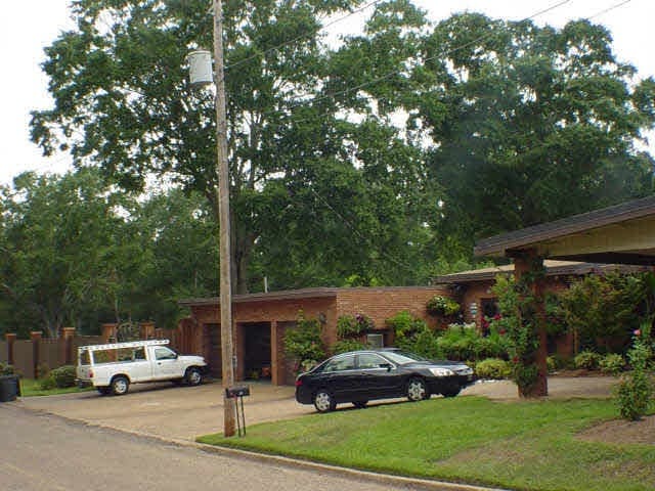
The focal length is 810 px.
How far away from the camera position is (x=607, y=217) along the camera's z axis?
1389 centimetres

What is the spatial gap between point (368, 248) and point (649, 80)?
15.8m

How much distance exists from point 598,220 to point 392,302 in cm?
1443

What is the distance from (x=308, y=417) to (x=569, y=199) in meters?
24.3

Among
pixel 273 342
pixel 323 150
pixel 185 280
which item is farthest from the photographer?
pixel 185 280

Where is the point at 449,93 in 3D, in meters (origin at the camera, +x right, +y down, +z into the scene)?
(5.98, -7.43, 39.56)

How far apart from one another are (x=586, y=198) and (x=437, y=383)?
895 inches

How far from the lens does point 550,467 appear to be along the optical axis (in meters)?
10.5

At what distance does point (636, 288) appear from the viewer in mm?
21719

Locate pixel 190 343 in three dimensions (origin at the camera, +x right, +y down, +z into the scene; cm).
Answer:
(-592, 424, 3509)

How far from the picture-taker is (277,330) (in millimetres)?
29625

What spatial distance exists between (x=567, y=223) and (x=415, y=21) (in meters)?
24.8

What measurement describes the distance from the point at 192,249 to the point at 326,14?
24.7 metres

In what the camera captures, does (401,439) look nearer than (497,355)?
Yes

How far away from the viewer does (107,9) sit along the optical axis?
3466 cm

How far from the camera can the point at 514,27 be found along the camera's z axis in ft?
130

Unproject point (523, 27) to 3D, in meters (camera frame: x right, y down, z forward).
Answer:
(9.65, -10.76, 39.88)

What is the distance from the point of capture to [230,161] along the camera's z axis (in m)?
35.9

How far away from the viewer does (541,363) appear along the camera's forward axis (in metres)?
16.6

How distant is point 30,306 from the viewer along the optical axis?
49.9 m

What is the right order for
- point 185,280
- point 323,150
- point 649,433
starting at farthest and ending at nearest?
point 185,280 → point 323,150 → point 649,433

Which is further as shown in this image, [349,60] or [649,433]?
[349,60]

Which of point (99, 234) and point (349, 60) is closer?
point (349, 60)
